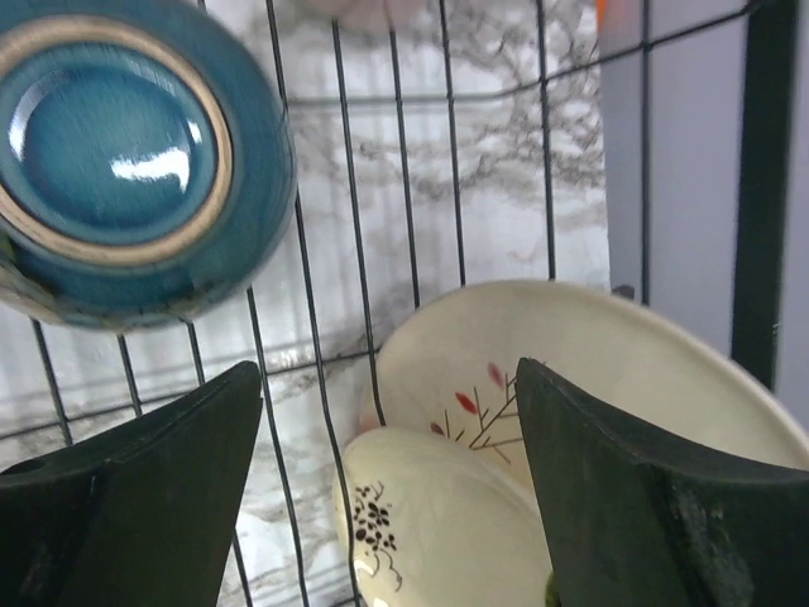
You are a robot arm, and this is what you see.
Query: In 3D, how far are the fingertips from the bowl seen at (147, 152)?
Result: 3.5 in.
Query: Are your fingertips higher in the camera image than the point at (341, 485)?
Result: Yes.
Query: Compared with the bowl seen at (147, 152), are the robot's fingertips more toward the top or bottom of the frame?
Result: Bottom.
